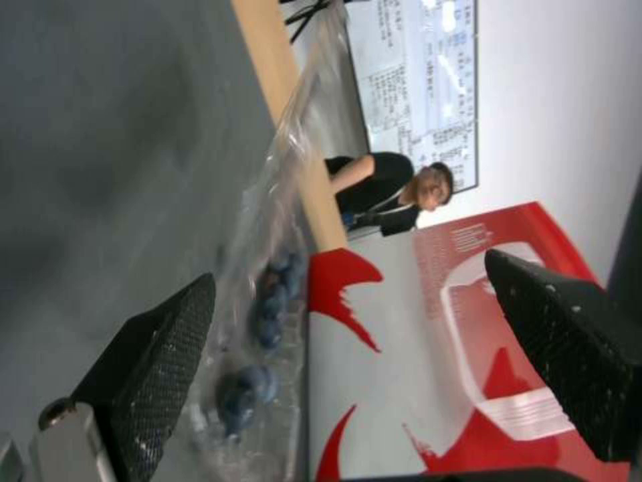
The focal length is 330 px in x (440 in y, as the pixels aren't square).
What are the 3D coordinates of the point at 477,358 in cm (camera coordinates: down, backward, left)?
(7.7, -29.4, -14.2)

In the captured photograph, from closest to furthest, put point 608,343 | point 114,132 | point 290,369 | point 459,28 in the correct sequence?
point 608,343, point 114,132, point 290,369, point 459,28

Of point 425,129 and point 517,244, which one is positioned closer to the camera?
point 517,244

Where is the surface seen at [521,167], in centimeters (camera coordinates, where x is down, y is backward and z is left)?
(-52.8, -292.2, -180.8)

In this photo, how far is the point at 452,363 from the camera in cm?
30.1

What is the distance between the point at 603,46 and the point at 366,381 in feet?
10.351

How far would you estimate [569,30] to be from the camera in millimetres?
2353

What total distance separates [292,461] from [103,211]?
0.211m

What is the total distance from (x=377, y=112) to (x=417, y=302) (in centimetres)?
247.6

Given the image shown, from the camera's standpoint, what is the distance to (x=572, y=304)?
0.083 metres

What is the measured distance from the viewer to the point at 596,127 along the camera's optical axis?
272.1cm

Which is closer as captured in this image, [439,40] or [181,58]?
[181,58]

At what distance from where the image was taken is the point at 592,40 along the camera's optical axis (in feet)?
7.813

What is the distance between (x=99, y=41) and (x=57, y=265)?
0.289ft

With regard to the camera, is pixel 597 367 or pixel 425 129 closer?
pixel 597 367

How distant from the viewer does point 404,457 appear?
11.14 inches

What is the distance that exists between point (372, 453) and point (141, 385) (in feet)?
0.875

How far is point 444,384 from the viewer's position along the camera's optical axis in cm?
29.5

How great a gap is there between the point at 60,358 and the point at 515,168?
11.210 feet

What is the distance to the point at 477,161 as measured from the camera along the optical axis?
2.905 meters

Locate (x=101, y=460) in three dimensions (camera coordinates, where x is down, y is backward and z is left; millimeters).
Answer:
(30, -61, 41)

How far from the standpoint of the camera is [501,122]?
2713mm

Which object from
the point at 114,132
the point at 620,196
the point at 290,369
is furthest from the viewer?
the point at 620,196
